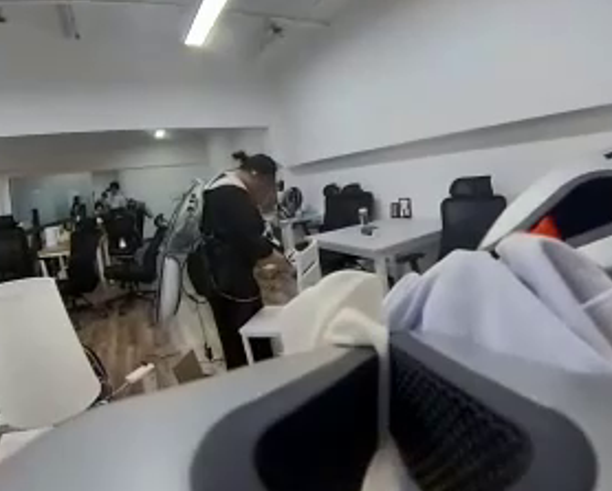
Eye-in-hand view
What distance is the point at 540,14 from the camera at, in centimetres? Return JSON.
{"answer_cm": 136.9}
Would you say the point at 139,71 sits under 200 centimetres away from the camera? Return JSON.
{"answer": false}
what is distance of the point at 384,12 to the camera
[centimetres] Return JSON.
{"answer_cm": 241.9}
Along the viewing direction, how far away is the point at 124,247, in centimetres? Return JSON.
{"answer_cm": 489.4}
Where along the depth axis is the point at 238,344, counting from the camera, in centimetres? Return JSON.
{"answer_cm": 200.9}
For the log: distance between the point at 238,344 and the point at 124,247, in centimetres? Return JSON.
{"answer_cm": 372.5}
